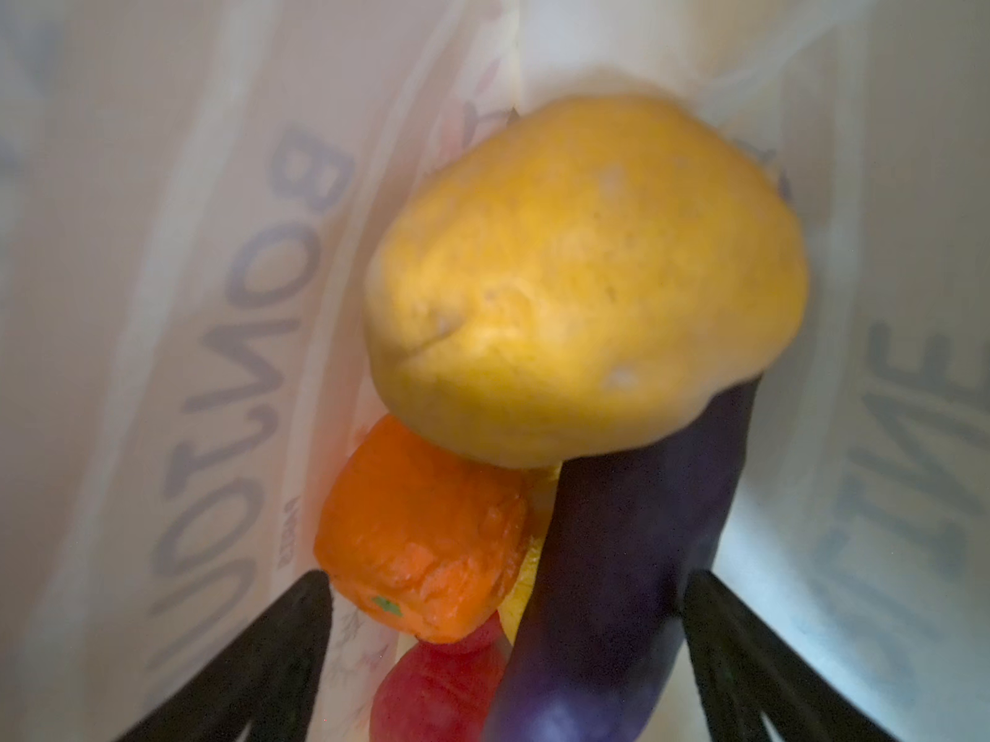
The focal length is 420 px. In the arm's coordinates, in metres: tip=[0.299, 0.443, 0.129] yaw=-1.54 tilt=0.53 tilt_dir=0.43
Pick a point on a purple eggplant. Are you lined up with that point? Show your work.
Purple eggplant: at (642, 508)
Where the gripper would land: (517, 556)
Offset right in the picture ≈ 0.032 m
Offset up in the picture ≈ 0.018 m
Picture right, in the arm's axes = (cos(yaw), sin(yaw)) = (cos(-1.54), sin(-1.54)) = (0.031, -1.000)
Picture up, in the arm's axes = (-sin(yaw), cos(yaw)) = (1.000, 0.031)
Move = offset right × picture right + offset up × picture up = 0.032 × (0.031, -1.000) + 0.018 × (1.000, 0.031) = (0.019, -0.031) m
Target = tip + move = (0.299, 0.443) + (0.019, -0.031) = (0.318, 0.412) m
Distance to move = √(0.019² + (-0.031)²) = 0.036 m
Lined up (within 0.02 m)? 0.036 ≥ 0.02, so no
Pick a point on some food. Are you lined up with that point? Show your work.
Food: at (423, 521)
Where the gripper would land: (517, 556)
Offset right in the picture ≈ -0.024 m
Offset up in the picture ≈ 0.010 m
Picture right, in the arm's axes = (cos(yaw), sin(yaw)) = (cos(-1.54), sin(-1.54)) = (0.031, -1.000)
Picture up, in the arm's axes = (-sin(yaw), cos(yaw)) = (1.000, 0.031)
Move = offset right × picture right + offset up × picture up = -0.024 × (0.031, -1.000) + 0.010 × (1.000, 0.031) = (0.009, 0.024) m
Target = tip + move = (0.299, 0.443) + (0.009, 0.024) = (0.308, 0.467) m
Distance to move = √(0.009² + 0.024²) = 0.026 m
Lined up (within 0.02 m)? 0.026 ≥ 0.02, so no
